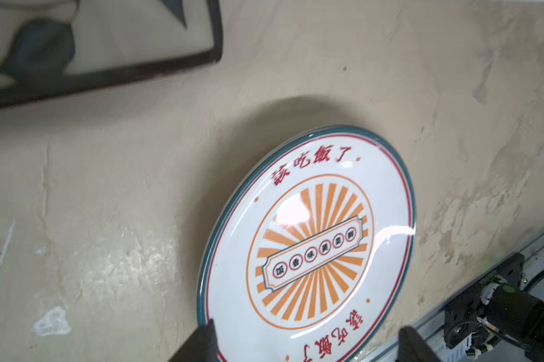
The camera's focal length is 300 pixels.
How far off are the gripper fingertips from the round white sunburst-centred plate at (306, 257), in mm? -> approximately 137 millimetres
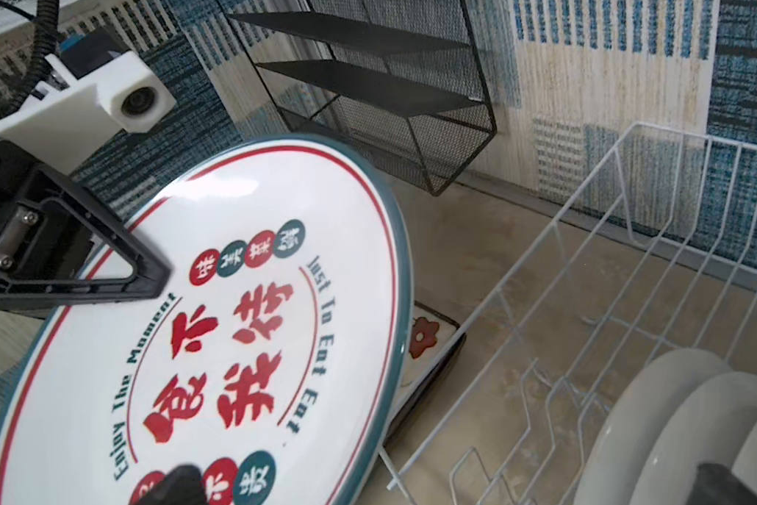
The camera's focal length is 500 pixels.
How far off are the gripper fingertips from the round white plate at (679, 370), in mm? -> approximately 208 millimetres
